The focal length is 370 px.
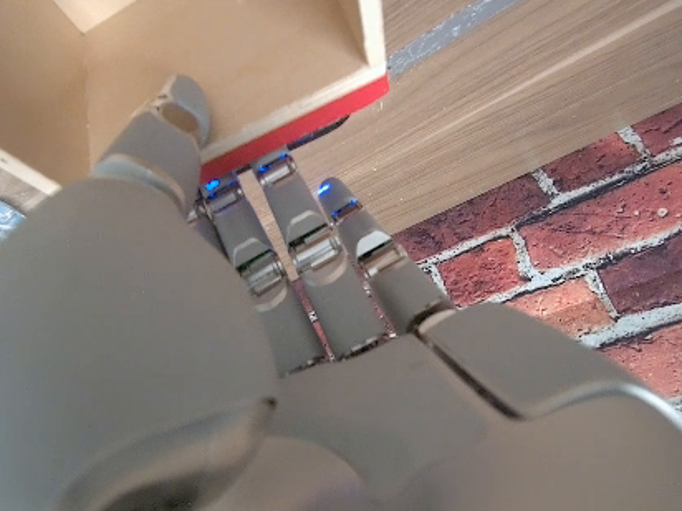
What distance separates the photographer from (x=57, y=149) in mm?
110

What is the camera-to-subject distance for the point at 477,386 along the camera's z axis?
0.212ft

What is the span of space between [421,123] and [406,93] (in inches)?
1.76

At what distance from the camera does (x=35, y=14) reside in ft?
0.403

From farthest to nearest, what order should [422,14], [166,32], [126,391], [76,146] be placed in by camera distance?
1. [422,14]
2. [166,32]
3. [76,146]
4. [126,391]

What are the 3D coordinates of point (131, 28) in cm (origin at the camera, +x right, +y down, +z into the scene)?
(-8.7, -8.6, 14.5)

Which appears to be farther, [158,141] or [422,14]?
[422,14]

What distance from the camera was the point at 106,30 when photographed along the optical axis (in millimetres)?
147

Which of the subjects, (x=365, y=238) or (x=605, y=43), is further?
(x=605, y=43)

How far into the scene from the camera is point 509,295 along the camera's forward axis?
1.513ft

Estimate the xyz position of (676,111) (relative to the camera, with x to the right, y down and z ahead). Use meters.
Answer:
(0.353, -0.140, 0.473)

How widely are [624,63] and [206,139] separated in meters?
0.394

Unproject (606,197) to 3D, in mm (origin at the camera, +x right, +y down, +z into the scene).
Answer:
(284, -56, 462)

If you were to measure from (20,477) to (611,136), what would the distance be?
0.576 metres

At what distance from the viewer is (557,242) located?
465 millimetres

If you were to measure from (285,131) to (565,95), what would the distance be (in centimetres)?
34.5

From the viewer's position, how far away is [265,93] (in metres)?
0.120

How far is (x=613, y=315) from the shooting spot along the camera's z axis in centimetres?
43.1

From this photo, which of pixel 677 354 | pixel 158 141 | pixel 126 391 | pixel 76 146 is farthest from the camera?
pixel 677 354

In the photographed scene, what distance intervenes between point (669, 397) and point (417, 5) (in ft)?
1.330

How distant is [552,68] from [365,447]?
364 millimetres

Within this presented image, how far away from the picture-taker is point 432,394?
0.062 metres

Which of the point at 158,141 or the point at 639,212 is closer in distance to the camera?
the point at 158,141
